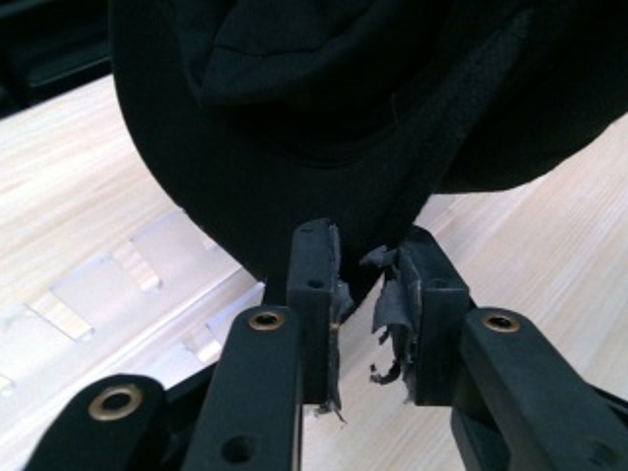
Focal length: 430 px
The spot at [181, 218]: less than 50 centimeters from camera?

yes

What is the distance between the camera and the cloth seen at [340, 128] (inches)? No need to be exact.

approx. 6 inches

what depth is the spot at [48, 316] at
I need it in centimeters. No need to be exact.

approx. 19 centimeters

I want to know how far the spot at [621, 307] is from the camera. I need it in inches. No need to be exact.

approx. 9 inches

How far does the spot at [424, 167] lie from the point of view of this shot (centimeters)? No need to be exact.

approx. 10 centimeters

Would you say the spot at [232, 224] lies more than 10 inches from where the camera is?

no

